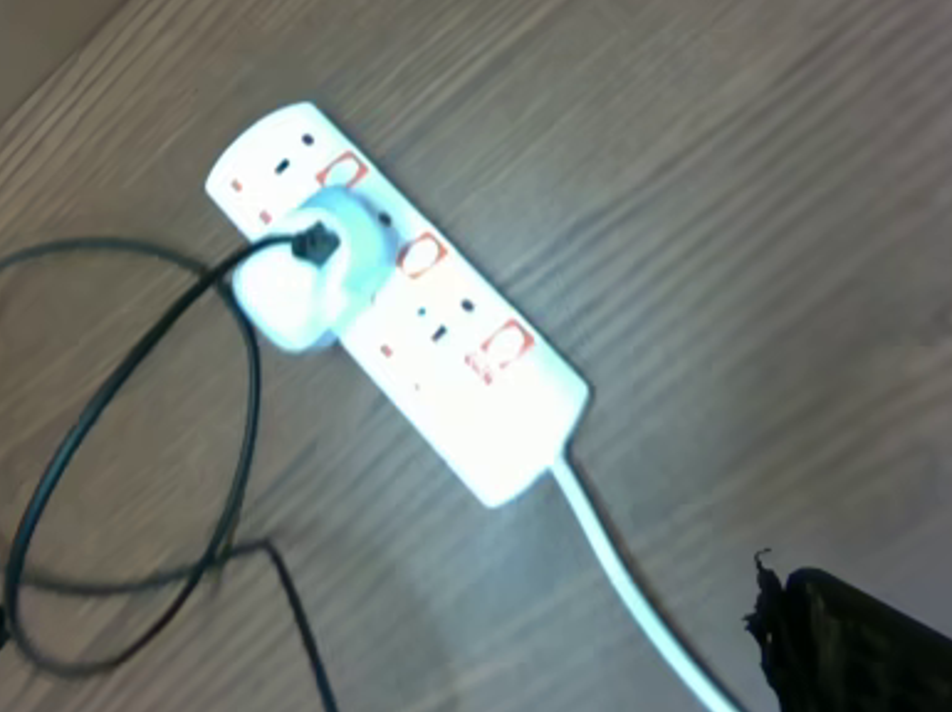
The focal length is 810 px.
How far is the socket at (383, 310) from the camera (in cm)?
36.1
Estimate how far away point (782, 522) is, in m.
0.33
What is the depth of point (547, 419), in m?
0.33
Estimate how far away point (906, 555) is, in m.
0.31
